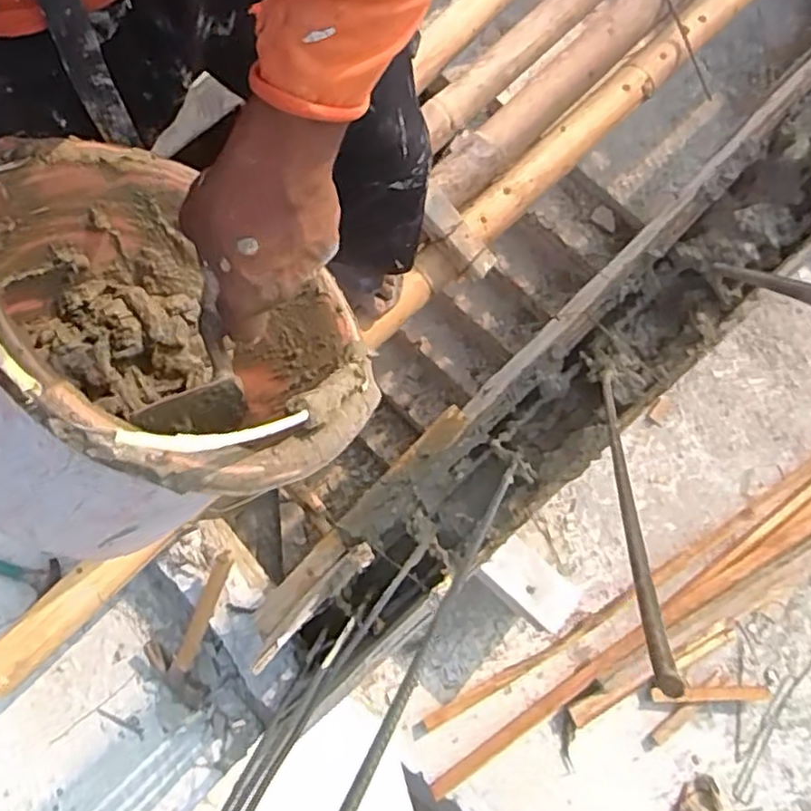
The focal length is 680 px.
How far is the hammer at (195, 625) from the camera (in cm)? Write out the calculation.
Opposite edges: (224, 551), (194, 709)
Physical size parallel to the image plane ≈ 25.6 cm
Size in the image = sqrt((224 - 194)^2 + (709 - 551)^2) = 161 px
Distance from the camera = focal length * physical size / size in the image = 680 * 25.6 / 161 = 108.1 cm
